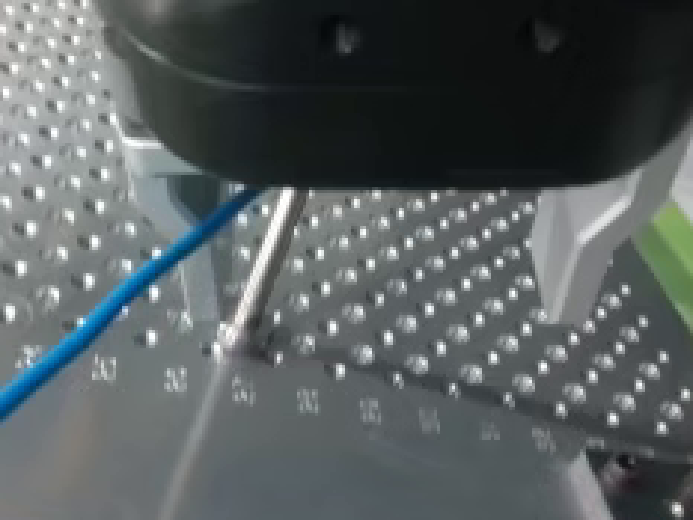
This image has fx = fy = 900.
(1) Depth of pixel column 688, row 301 from the viewer? Answer in a sentence.
Solution: The range from the camera to pixel column 688, row 301 is 15.8 inches.
(2) Find the depth of pixel column 78, row 364. Answer in a sentence.
Solution: The distance from the camera to pixel column 78, row 364 is 9.7 inches.
(3) Which object lies further away from the lens, pixel column 96, row 465 or pixel column 670, row 304? Answer in a sentence.
Solution: Of pixel column 96, row 465 and pixel column 670, row 304, the more distant from the viewpoint is pixel column 670, row 304.
(4) How far does pixel column 670, row 304 sit from pixel column 96, row 465? Answer in a sentence.
Solution: The distance from pixel column 96, row 465 to pixel column 670, row 304 is 10.4 inches.
(5) Estimate the distance from the camera to pixel column 572, row 453. Answer in a sentence.
Solution: Seen from the camera, pixel column 572, row 453 lies at a depth of 11.5 inches.
(6) Say whether pixel column 545, row 459 is located less than 5 inches from the camera that shot this.
Solution: no
(7) Compute the depth of pixel column 438, row 292 in camera coordinates. Answer in a sentence.
Solution: By my estimate, pixel column 438, row 292 is 13.3 inches from the camera.
